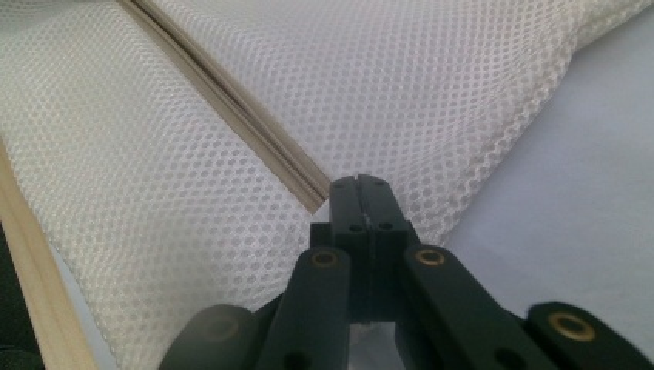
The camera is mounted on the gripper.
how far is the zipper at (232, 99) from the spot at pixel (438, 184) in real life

9.2 centimetres

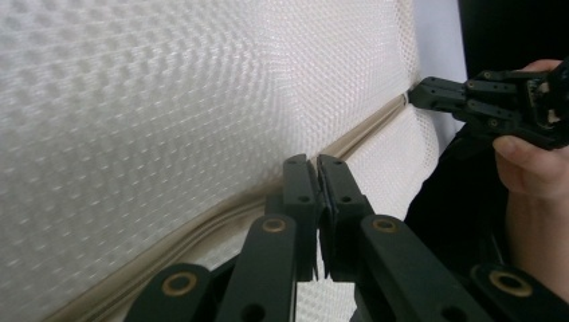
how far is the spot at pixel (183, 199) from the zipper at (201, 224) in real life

1.0 centimetres

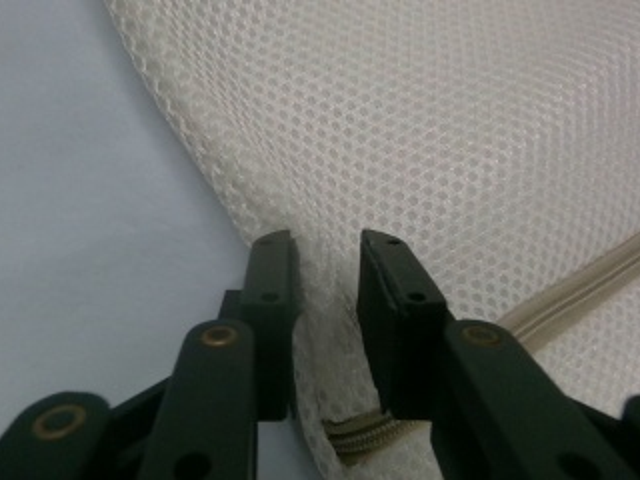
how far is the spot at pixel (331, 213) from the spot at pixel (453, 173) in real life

4.5 centimetres

